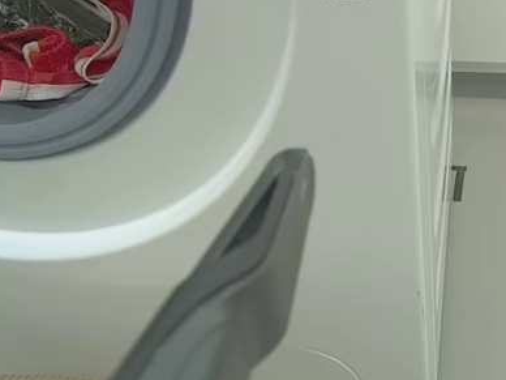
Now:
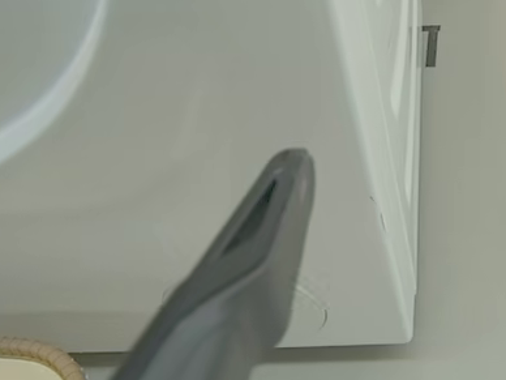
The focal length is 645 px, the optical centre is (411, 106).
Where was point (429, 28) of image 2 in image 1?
[458, 168]
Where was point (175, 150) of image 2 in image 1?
hidden
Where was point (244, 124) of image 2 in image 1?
[334, 227]
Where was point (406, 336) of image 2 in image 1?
out of view
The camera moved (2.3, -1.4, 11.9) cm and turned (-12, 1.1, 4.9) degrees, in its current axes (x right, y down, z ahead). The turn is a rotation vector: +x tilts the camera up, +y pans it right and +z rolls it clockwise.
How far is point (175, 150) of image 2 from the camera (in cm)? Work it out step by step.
In image 1: hidden, so can't triangulate
Depth ≈ 30.5 cm
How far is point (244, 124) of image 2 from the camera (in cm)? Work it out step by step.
In image 1: (334, 227)
Lens distortion: small
With the camera's turn undone = (334, 227) rotated by (12, -1.1, -4.9) degrees = (328, 97)
Shift in x = 328 − 244 = 84 px
Pixels from centre = 328 − 411 = -83 px
Depth = (focal length × move right − pixels from centre × move ahead) ÷ shift = (645 × 2.3 − (-83) × 11.9) ÷ 84 = (1483.5 − (-987.7)) ÷ 84 = 2471.2 ÷ 84 = 29.4 cm
